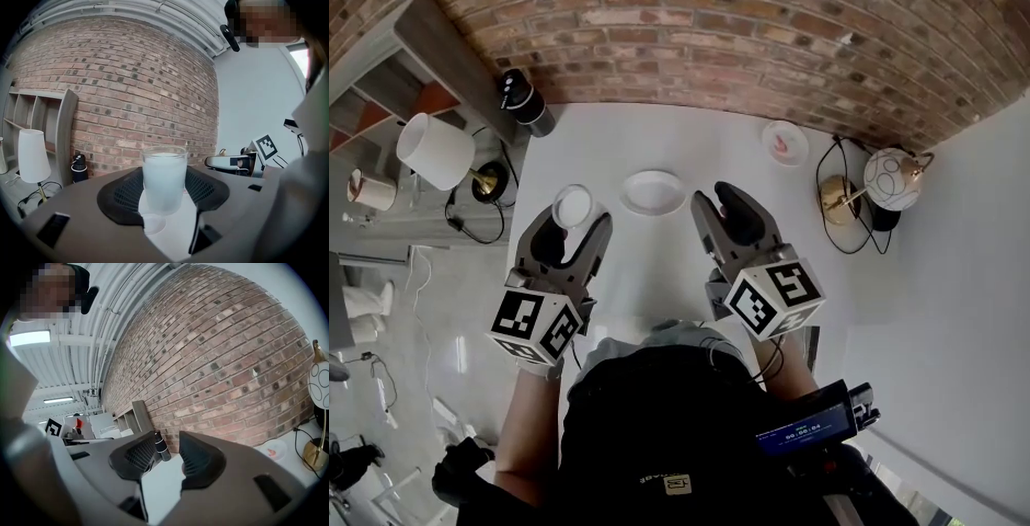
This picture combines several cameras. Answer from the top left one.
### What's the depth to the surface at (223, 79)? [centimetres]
Somewhere near 87.9 cm.

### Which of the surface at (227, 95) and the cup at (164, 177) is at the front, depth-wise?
Closer: the cup at (164, 177)

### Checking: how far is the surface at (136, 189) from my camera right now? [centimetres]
It's roughly 7.5 cm from the lens.

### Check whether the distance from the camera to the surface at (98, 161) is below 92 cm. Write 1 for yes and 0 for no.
1

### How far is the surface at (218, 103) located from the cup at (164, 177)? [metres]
Estimated: 1.210 m.

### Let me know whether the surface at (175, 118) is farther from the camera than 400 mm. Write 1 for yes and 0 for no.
1

